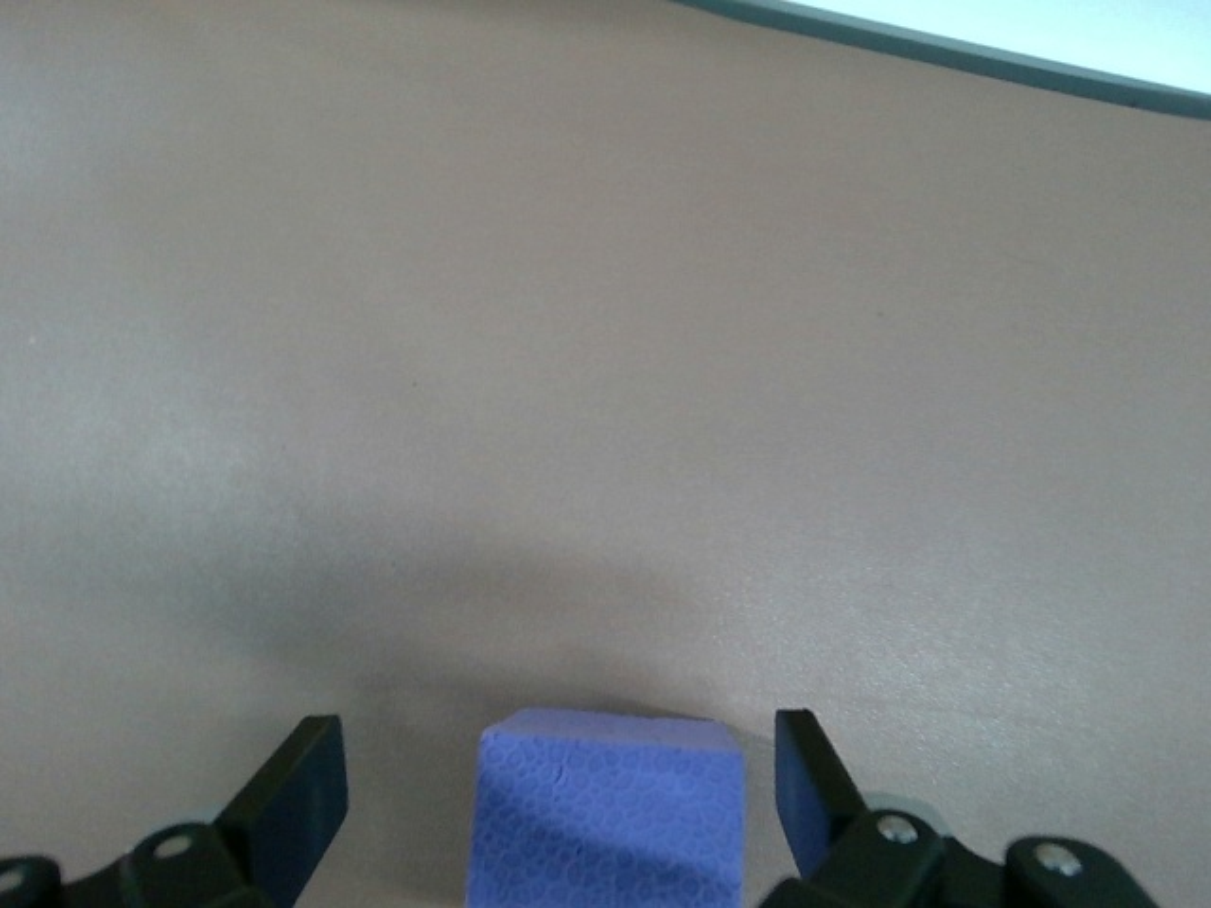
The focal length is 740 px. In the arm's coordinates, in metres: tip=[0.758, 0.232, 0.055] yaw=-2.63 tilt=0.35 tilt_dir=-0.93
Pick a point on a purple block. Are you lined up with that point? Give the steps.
Purple block: at (602, 812)
Where the gripper would land: (563, 721)
Gap right in the picture: about 0.009 m
Gap up in the picture: about -0.018 m
Picture right, in the arm's axes = (cos(yaw), sin(yaw)) = (cos(-2.63), sin(-2.63)) = (-0.872, -0.490)
Picture up, in the arm's axes = (-sin(yaw), cos(yaw)) = (0.490, -0.872)
Move = gap right * picture right + gap up * picture up = 0.009 * (-0.872, -0.490) + (-0.018) * (0.490, -0.872) = (-0.017, 0.011) m
Goal = tip + move = (0.758, 0.232) + (-0.017, 0.011) = (0.741, 0.243) m
Length of the move = sqrt((-0.017)^2 + 0.011^2) = 0.02025 m
Lined up (within 0.02 m)? 0.02025 >= 0.02, so no
